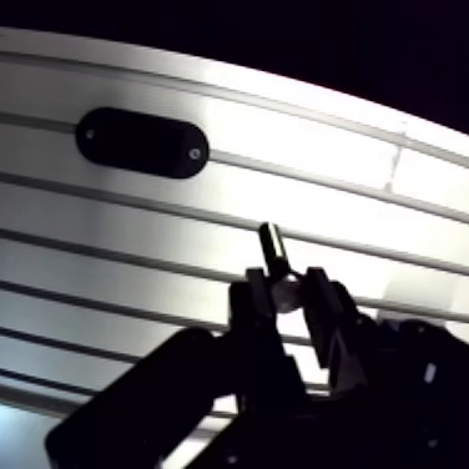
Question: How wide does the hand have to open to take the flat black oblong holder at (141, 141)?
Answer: Around 45 millimetres.

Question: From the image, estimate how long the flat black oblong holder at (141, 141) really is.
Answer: Around 107 millimetres.

